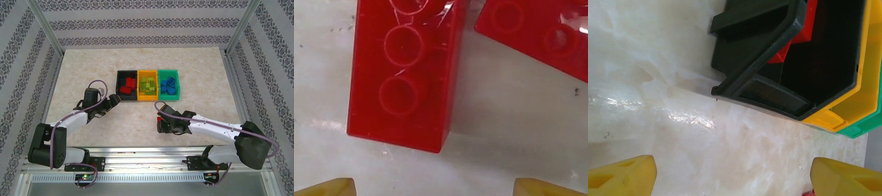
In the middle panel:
[INFO] lateral correction for the narrow brick at (407, 53): 0.8 centimeters left.
[INFO] axial distance tip to the narrow brick at (407, 53): 2.7 centimeters.
[INFO] wrist-cam vertical offset from the gripper axis to the narrow brick at (407, 53): 3.1 centimeters up.
